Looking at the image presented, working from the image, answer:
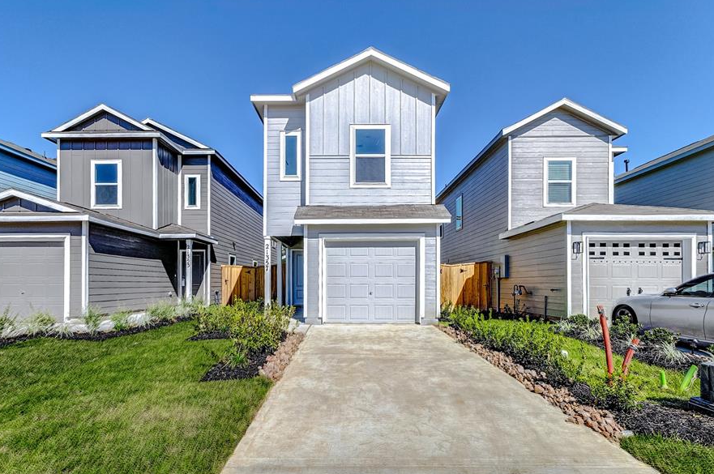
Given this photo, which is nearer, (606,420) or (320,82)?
(606,420)

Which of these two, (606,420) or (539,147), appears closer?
(606,420)

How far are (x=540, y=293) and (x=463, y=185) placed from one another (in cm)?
856

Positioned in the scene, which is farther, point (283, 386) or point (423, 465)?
point (283, 386)

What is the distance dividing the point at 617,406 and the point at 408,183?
27.1 ft

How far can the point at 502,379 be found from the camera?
5.54 meters

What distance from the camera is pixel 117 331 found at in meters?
8.71

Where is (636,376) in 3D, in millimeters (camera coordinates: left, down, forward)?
(-4221, 2121, 5617)

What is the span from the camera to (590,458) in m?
3.33

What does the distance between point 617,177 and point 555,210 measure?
807 cm

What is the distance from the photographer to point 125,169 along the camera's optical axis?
13430mm

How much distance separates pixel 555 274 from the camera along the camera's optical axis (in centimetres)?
1070

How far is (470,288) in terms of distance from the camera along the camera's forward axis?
48.5ft

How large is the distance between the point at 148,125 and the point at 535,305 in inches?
671

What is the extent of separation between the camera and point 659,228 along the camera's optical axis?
1017 centimetres

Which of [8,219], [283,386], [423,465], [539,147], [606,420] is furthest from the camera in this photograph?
[539,147]

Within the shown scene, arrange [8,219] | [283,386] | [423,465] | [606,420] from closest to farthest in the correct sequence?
[423,465]
[606,420]
[283,386]
[8,219]

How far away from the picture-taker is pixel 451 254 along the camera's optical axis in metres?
20.8

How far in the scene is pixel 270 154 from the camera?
467 inches

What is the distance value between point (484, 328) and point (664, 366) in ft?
9.74

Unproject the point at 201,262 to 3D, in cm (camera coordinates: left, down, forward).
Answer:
(679, 114, 1541)

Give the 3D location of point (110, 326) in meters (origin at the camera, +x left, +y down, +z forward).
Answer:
(6.50, 2.37, 9.15)

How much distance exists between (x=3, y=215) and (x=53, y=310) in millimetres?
2983
